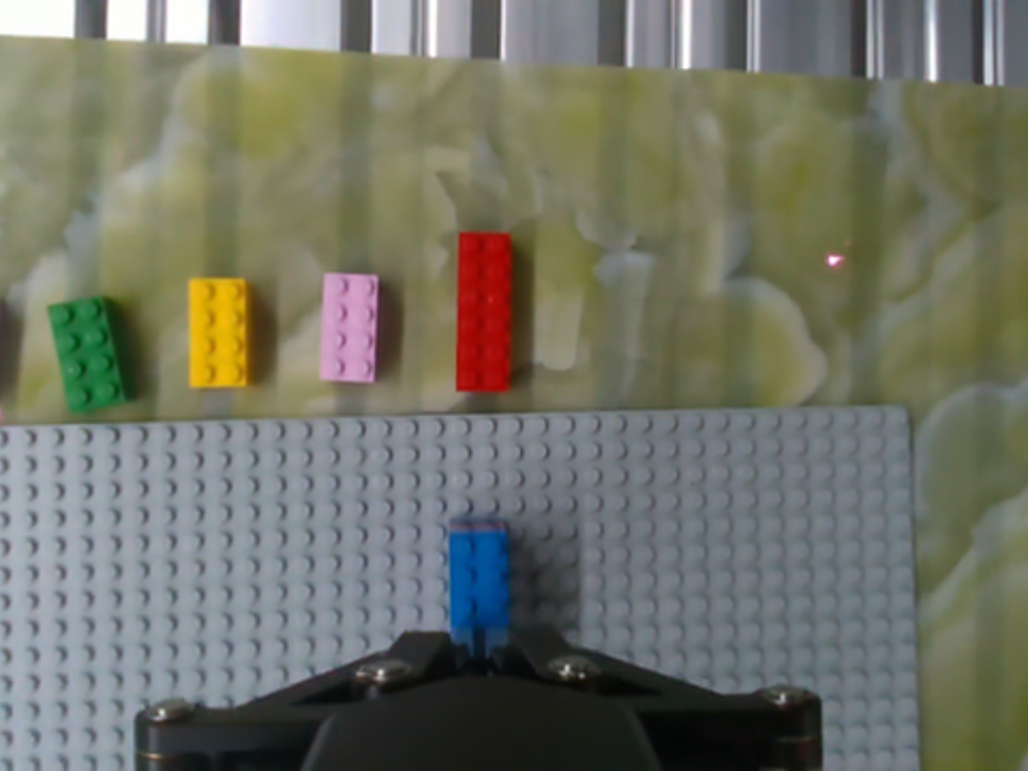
<question>For my lab report, what is the width of the green block at 80,320 (cm)?</question>
<answer>1.7 centimeters</answer>
<question>how wide the yellow block at 219,298 is (cm)?</question>
<answer>1.6 centimeters</answer>
<question>Longest visible extent of the green block at 80,320 (cm)?</question>
<answer>3.1 centimeters</answer>
<question>So how long's the yellow block at 219,298 (cm)?</question>
<answer>3.1 centimeters</answer>
